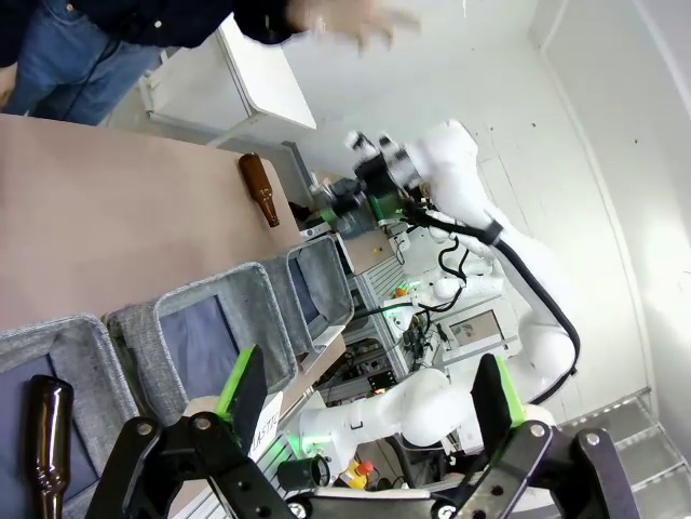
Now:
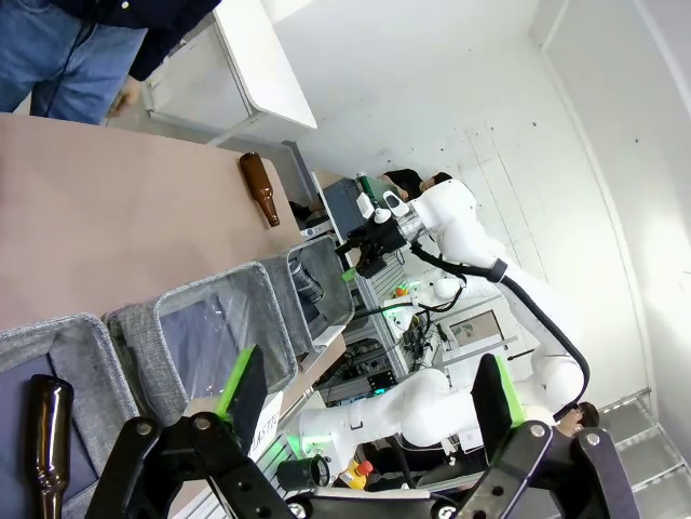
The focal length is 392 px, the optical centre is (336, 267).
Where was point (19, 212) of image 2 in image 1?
[20, 213]
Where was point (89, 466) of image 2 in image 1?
[89, 466]
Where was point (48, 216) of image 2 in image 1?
[48, 217]
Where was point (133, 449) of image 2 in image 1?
on the gripper
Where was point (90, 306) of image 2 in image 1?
[89, 307]
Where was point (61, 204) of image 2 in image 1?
[61, 205]
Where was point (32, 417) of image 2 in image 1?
[33, 418]
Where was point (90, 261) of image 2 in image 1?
[90, 261]
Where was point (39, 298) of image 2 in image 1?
[39, 299]
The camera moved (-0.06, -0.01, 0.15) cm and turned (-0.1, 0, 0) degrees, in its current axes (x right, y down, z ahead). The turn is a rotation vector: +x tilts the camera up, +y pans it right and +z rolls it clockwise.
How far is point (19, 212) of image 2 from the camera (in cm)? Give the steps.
Match in image 1: (20, 213)
Lens distortion: too large to triangulate
Estimated depth ≈ 41.8 cm
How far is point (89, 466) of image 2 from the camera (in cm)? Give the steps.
Match in image 1: (89, 466)
Lens distortion: too large to triangulate
Estimated depth ≈ 34.9 cm
